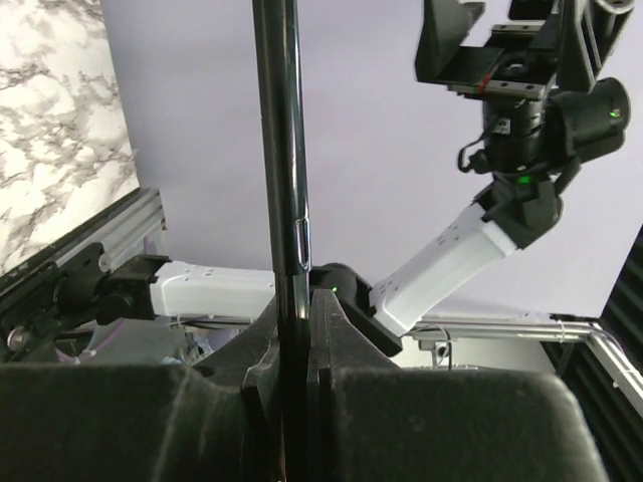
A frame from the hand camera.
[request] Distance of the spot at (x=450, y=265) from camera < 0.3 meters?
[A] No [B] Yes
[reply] [A] No
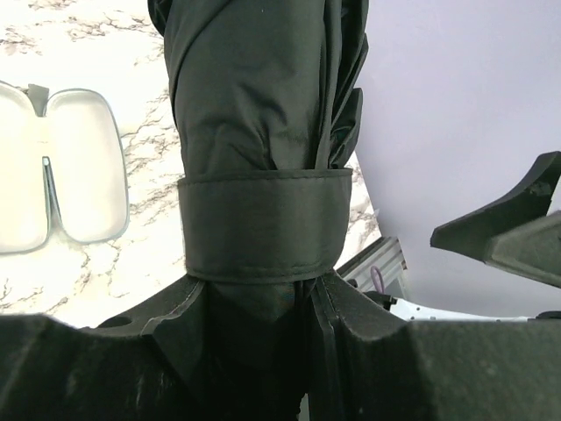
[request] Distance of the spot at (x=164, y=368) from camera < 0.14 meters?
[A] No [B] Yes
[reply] [B] Yes
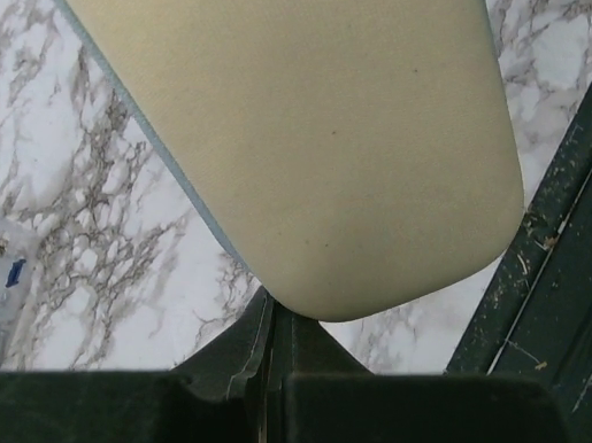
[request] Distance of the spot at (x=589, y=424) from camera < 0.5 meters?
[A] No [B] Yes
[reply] [B] Yes
